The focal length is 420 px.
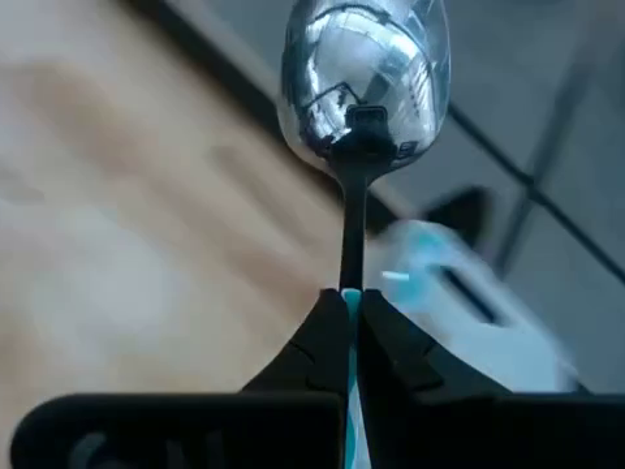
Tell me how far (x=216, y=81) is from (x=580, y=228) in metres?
2.00

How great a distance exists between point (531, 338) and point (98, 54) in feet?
1.12

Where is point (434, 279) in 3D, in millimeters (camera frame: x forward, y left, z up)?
(257, -74, -27)

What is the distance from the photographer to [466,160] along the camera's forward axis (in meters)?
1.70

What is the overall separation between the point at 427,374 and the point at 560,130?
94.35 inches

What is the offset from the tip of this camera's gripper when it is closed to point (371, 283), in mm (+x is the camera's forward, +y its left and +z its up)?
(131, -23, -9)

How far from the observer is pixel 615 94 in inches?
95.87

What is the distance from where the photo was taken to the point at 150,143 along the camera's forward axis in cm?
28.2

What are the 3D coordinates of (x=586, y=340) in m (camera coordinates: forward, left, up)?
(1.642, -1.071, -0.415)

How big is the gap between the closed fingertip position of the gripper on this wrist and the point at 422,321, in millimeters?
165

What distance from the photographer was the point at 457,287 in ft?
0.86

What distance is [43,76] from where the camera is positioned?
0.27 m

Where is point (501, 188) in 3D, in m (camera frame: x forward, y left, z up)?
(1.733, -0.777, 0.189)

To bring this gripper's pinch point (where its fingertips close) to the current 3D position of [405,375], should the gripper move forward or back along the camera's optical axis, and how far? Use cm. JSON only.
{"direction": "back", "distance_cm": 4.5}

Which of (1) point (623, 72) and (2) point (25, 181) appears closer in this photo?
(2) point (25, 181)

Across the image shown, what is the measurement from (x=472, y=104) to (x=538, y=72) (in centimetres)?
63.4

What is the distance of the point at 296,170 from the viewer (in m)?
0.32

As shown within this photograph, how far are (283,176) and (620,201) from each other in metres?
2.34

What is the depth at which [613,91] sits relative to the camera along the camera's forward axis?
8.005ft

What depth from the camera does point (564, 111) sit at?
214.8 centimetres

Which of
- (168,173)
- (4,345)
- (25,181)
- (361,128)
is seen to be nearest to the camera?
(361,128)

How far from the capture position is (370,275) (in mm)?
242

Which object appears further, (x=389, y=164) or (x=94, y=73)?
(x=94, y=73)

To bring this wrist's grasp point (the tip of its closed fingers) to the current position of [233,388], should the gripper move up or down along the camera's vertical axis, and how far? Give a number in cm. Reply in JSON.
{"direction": "down", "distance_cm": 7.4}

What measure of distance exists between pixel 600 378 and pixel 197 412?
6.531 ft

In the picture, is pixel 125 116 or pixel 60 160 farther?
pixel 125 116

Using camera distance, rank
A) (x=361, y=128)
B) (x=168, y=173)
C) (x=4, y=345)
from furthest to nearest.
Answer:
(x=168, y=173) > (x=4, y=345) > (x=361, y=128)
